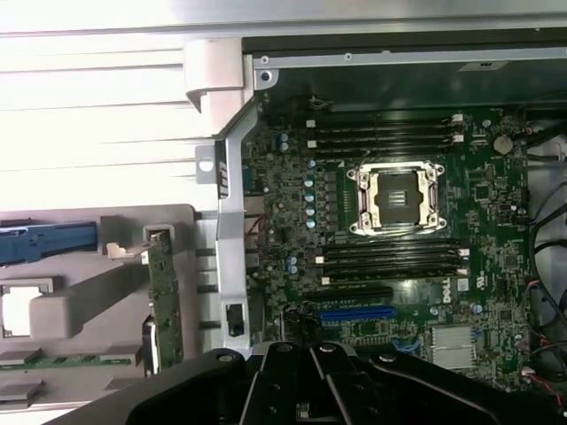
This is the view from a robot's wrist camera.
Query: How far away from the viewer does the surface at x=22, y=384 sit? No need to be exact.
Result: Measured from the camera, the surface at x=22, y=384 is 365 millimeters away.
Query: what depth is the green motherboard at x=390, y=196 at
No need to be exact.
Result: The photo places the green motherboard at x=390, y=196 at a depth of 359 millimeters.
Query: I'm wondering how far the gpu at x=161, y=293 is from the green motherboard at x=390, y=196. No need to be exact.
Result: Measured point to point, the green motherboard at x=390, y=196 and the gpu at x=161, y=293 are 241 millimeters apart.
Query: Estimate the true distance between the surface at x=19, y=230 and the surface at x=424, y=202. No need to be exact.
Result: As the crow flies, the surface at x=19, y=230 to the surface at x=424, y=202 is 350 millimeters.
Query: Say the depth of the surface at x=19, y=230. No need to be exact.
Result: The estimated depth of the surface at x=19, y=230 from the camera is 239 millimeters.
